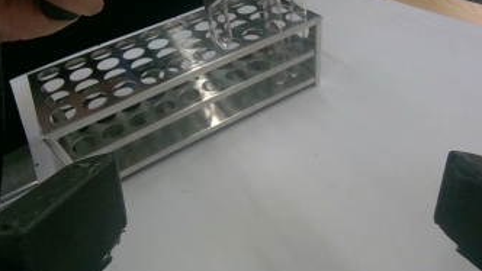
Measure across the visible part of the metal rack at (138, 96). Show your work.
Real span ≈ 31.7 cm
Edge pixels: (30, 141), (320, 33)
Span in the image = √((320 − 30)² + (141 − 33)²) = 309 px
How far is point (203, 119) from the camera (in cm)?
28.8
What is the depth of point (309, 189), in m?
0.246
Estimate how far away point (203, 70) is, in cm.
25.1
